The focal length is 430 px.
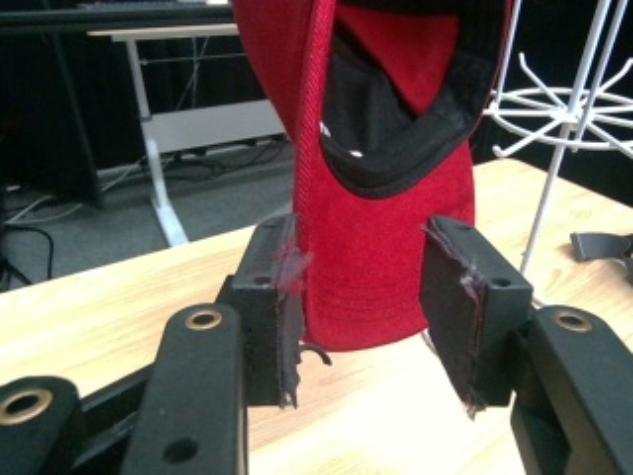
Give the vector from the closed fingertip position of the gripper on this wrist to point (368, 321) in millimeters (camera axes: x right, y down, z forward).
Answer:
(11, 27, 66)

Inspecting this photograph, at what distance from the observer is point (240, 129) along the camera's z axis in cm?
171.9

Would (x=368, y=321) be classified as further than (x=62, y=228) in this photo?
No

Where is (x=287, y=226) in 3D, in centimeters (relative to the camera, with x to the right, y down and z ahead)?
(-0.7, -0.3, 10.0)

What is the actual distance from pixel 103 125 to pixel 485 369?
212.9 cm

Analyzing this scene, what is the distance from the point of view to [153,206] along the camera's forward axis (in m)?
1.79

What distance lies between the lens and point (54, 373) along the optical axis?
1.139 ft

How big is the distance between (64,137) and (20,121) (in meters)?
0.22

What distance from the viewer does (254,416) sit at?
317 mm

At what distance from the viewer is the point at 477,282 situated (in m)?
0.08

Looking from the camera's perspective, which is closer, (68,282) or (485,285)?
(485,285)

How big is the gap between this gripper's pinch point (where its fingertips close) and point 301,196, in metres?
0.03

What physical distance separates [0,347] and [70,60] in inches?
68.37

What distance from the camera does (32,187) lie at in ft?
5.47

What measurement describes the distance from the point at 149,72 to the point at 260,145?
31.65 inches

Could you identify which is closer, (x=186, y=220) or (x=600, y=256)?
(x=600, y=256)

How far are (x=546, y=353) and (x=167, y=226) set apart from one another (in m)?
1.64

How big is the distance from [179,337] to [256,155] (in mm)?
2284

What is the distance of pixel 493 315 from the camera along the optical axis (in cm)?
7.6

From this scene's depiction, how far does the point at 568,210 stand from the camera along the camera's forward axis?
0.59 metres

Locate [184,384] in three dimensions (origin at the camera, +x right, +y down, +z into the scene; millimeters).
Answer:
(-17, 19, 57)

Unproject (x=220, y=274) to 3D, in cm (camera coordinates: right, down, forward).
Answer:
(-10.2, 3.9, 45.9)

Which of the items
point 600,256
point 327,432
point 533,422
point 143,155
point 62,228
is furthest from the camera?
point 143,155

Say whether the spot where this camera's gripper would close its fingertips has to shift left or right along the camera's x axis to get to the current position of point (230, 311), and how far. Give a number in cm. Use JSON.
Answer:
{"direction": "left", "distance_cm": 2.6}

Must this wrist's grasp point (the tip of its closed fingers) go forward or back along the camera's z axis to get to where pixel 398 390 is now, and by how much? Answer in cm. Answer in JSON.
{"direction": "forward", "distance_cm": 22.4}

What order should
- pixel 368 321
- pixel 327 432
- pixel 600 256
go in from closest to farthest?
pixel 368 321
pixel 327 432
pixel 600 256

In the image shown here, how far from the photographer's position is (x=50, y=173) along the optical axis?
5.121 ft
